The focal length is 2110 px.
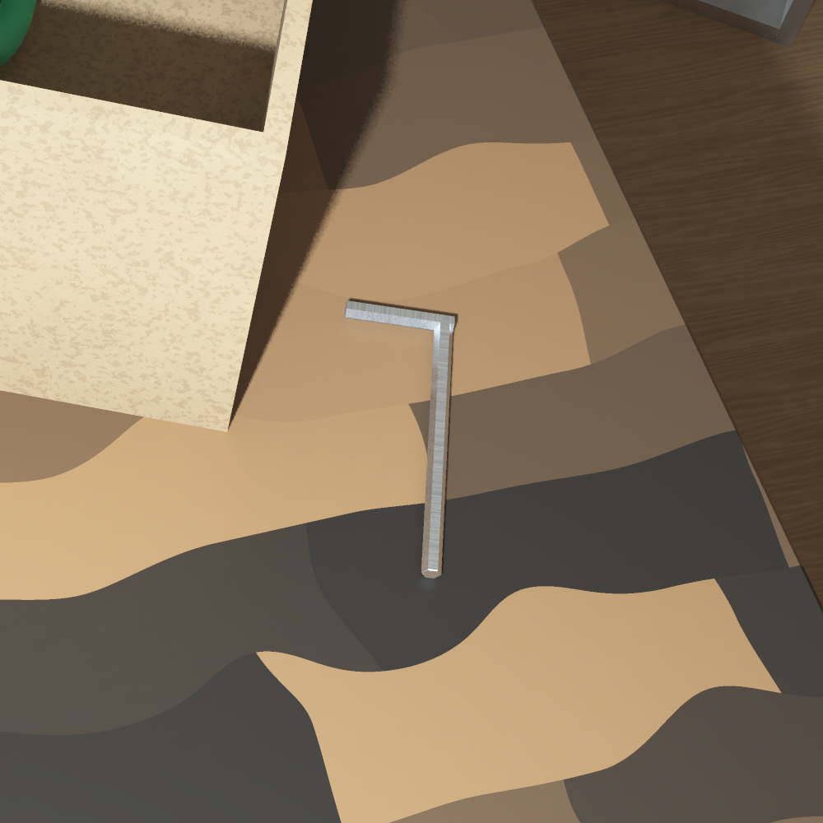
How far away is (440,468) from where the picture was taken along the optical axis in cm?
57.4

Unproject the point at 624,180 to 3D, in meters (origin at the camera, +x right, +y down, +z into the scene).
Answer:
(0.177, -0.192, 1.755)

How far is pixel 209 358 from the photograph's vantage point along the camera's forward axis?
544mm

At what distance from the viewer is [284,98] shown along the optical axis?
0.482m

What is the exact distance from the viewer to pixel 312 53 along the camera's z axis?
65.0 centimetres

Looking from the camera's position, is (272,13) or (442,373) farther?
(272,13)

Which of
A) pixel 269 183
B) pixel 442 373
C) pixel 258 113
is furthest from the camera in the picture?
pixel 258 113

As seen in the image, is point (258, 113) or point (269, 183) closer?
point (269, 183)

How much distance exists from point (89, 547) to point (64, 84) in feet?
0.502

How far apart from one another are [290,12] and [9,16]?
15.3 centimetres

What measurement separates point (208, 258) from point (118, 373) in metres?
0.060

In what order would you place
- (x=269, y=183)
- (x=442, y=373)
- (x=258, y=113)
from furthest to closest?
(x=258, y=113) → (x=442, y=373) → (x=269, y=183)

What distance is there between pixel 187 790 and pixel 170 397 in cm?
10.7

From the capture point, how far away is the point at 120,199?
0.492m

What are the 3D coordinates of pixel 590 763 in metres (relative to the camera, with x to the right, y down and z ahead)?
(0.046, 0.090, 0.541)

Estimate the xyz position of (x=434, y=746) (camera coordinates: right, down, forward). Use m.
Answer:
(0.006, 0.085, 0.535)

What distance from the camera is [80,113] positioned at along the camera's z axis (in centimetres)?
46.9

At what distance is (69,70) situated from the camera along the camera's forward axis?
2.051ft

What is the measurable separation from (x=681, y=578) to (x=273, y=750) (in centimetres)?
12.4

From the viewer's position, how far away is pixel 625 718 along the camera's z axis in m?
0.549

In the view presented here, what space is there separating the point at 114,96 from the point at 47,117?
0.511ft

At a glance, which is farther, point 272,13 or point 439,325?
point 272,13

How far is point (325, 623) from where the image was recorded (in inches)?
21.57
